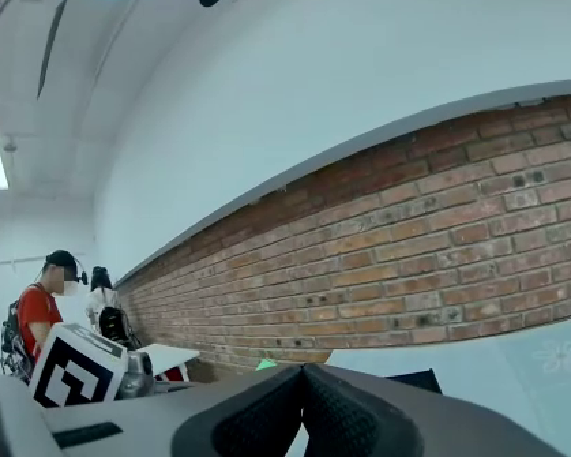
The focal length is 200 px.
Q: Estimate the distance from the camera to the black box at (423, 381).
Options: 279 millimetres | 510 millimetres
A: 279 millimetres
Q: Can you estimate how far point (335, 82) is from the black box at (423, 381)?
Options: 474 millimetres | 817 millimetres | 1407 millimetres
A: 817 millimetres
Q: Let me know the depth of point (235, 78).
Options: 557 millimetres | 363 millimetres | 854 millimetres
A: 854 millimetres
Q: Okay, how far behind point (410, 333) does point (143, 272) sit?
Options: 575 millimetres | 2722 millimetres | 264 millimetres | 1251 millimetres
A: 1251 millimetres
